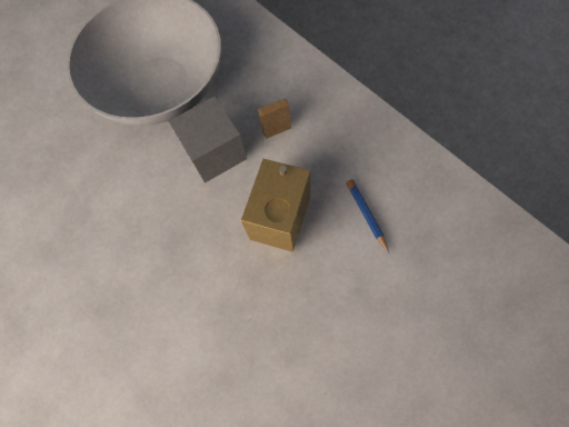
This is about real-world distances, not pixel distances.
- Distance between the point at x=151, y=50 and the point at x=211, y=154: 21.8 cm
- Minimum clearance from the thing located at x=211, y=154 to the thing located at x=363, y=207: 12.6 cm
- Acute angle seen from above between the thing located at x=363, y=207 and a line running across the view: 66°
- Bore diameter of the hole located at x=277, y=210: 2.6 cm
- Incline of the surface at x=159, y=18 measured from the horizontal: 55°
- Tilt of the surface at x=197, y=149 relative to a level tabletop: 1°
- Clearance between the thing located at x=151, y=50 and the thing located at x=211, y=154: 0.9 cm
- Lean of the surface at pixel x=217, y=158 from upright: 0°
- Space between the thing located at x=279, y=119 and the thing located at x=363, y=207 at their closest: 10.2 cm
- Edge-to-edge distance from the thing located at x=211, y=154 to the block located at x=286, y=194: 4.4 cm
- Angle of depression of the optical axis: 70°
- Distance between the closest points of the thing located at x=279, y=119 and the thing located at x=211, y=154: 3.3 cm
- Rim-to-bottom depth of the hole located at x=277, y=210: 0.4 cm
